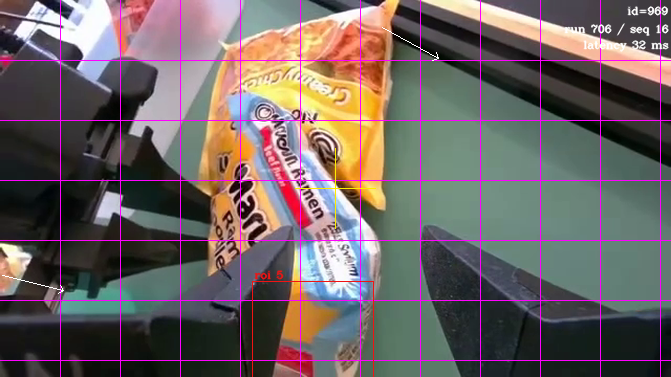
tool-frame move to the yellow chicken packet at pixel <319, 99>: Left by 0.02 m / up by 0.04 m / forward by 0.09 m
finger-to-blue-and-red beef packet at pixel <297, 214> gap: 0.04 m
